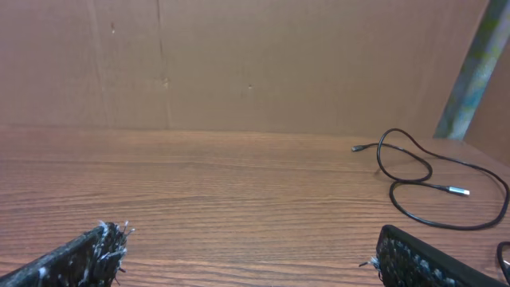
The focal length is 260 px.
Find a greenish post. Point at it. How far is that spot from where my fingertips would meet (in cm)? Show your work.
Where the fingertips would meet: at (252, 237), depth ≈ 9.5 cm
Greenish post: at (474, 64), depth ≈ 58.9 cm
Forward = object depth − fingertip depth = 58.9 − 9.5 = 49.4 cm
Right of the fingertips ≈ 51.1 cm
Down from the fingertips ≈ -21.3 cm
Distance = √(forward² + right² + down²) = √(49.4² + 51.1² + (-21.3)²) = 74.2 cm
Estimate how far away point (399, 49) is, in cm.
56.6
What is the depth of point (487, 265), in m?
0.309
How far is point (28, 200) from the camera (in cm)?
38.1
